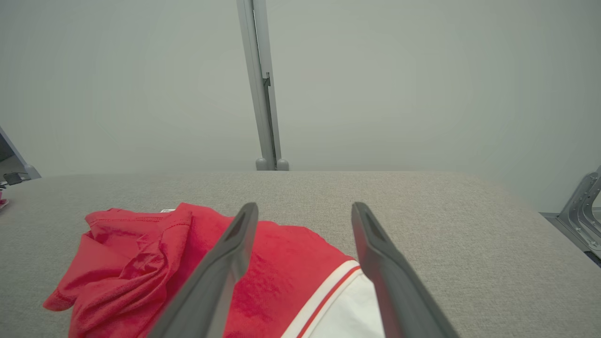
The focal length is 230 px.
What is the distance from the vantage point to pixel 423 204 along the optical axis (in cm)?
34.7

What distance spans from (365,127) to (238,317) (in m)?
0.633

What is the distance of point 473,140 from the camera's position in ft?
2.221

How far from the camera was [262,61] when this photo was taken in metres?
0.633

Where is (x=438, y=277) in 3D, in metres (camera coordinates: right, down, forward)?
(0.145, 0.095, 0.239)

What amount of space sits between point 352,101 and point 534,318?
23.31 inches

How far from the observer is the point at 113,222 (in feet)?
0.847

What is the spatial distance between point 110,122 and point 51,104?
216 mm

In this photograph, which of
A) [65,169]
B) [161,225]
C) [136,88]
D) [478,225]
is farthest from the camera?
[65,169]

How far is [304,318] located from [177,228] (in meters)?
0.142

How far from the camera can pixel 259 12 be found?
57.0 cm

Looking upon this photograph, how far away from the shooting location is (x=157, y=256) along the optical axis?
0.191m

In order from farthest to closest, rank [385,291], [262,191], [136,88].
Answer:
[136,88]
[262,191]
[385,291]

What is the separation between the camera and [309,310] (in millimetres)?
191

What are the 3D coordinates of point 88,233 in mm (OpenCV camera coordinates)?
(-261, 57, 277)

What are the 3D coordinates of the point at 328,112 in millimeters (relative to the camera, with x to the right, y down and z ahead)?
(85, -222, 687)

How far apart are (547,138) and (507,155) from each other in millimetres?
109

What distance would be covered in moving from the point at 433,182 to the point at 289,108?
1.484ft

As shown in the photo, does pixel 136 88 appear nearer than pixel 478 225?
No

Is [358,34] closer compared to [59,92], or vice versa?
[358,34]

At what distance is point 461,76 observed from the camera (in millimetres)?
588

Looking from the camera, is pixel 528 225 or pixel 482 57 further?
pixel 482 57

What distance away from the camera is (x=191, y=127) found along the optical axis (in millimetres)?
766
